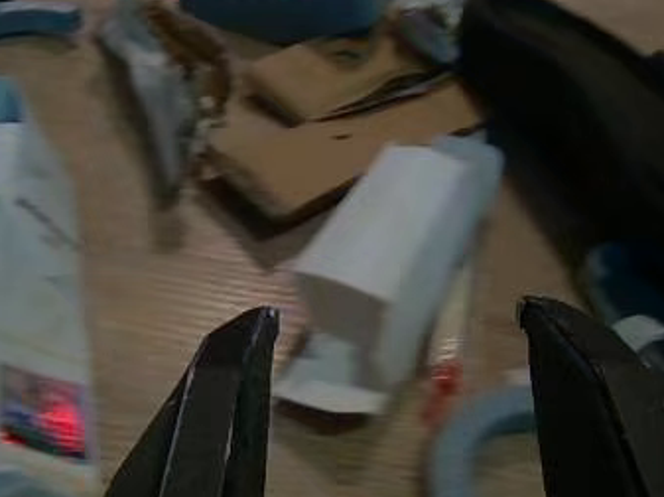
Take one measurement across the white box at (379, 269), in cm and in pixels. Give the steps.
Physical size ≈ 4.4 cm
Edge pixels: (315, 239), (442, 298)
Size in the image = √((442 - 315)² + (298 - 239)²) = 140 px
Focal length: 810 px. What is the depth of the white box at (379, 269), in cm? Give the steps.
Distance from the camera = focal length × physical size / size in the image = 810 × 4.4 / 140 = 25.5 cm
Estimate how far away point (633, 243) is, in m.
0.262
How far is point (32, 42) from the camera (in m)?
0.335
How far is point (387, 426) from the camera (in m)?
0.217
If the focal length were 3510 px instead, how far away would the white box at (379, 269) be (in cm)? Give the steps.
Distance from the camera = focal length × physical size / size in the image = 3510 × 4.4 / 140 = 110.3 cm
